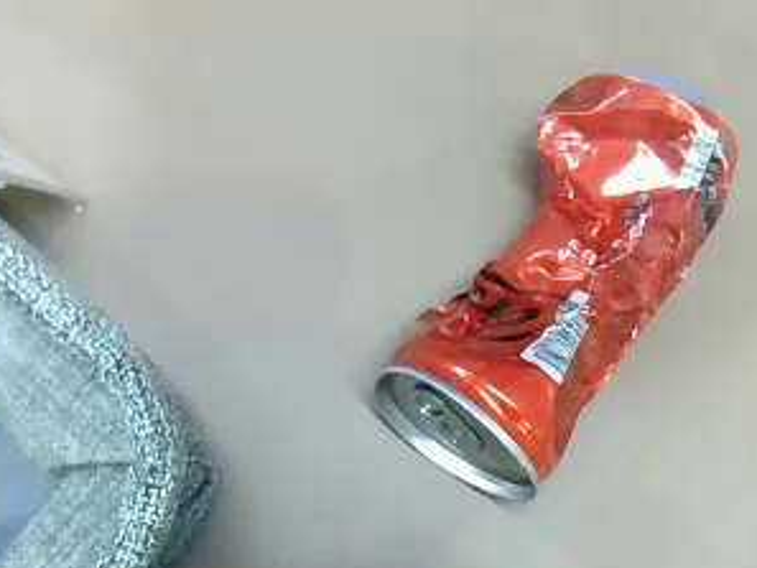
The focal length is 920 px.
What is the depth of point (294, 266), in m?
0.265
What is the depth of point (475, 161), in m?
0.278
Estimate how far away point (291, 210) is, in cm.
26.7
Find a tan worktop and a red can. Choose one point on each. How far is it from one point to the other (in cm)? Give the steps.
Tan worktop: pixel (322, 24), depth ≈ 27.6 cm
Red can: pixel (569, 289), depth ≈ 23.6 cm
Gap in the image plane ≈ 11.5 cm
Depth gap = 27.6 − 23.6 = 4.0 cm
Straight-line distance = √(gap in the image plane² + depth gap²) = √(11.5² + 4.0²) = 12.2 cm
